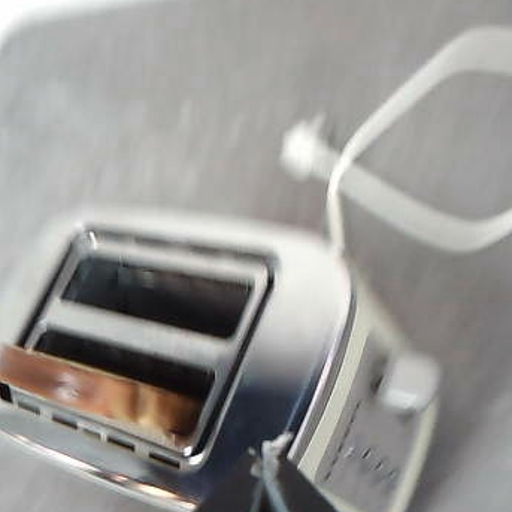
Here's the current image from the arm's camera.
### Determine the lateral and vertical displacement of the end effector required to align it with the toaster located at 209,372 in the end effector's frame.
You'd move 3.2 cm to the left and 6.9 cm down.

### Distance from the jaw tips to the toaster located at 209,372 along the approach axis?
About 19.7 cm.

